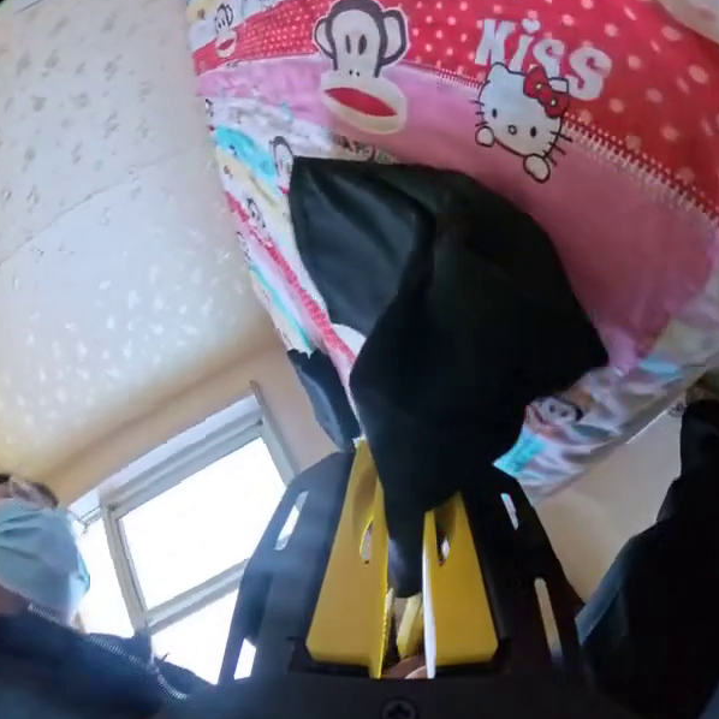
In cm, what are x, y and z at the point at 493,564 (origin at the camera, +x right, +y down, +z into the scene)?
(3.1, 4.5, 6.3)

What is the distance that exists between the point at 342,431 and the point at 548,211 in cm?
85.0

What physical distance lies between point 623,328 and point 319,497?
179 millimetres

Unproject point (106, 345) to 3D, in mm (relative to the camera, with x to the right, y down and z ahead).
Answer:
(-1232, -145, 1436)

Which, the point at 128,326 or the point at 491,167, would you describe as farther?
the point at 128,326

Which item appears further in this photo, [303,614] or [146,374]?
[146,374]

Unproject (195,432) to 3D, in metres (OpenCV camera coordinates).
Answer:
(-0.938, 0.364, 1.778)

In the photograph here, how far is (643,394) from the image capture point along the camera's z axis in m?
0.16

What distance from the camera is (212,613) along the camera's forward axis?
1276 millimetres

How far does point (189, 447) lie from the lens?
1.81 meters

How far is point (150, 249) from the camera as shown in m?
1.30

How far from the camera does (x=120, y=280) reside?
1300mm

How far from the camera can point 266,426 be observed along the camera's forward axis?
1738 mm

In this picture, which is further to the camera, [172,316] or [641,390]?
[172,316]

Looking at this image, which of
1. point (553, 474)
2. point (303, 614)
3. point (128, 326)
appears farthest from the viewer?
point (128, 326)

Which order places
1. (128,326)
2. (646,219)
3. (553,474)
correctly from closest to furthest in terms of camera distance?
1. (646,219)
2. (553,474)
3. (128,326)

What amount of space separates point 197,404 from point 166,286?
69.1 cm

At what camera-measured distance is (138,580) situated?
1399 millimetres

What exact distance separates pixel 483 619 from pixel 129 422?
2.25 meters

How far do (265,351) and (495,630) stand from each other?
6.637ft

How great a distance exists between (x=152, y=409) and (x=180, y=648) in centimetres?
134.0

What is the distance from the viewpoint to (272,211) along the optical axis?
2.567 ft

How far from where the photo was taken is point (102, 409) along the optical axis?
161.7 cm
